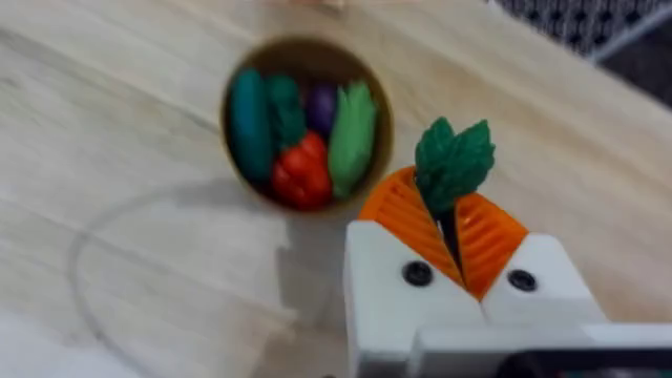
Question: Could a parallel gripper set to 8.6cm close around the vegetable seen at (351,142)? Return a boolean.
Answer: true

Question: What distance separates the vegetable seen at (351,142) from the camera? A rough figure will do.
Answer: ~33cm

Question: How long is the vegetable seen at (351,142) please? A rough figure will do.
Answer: ~11cm

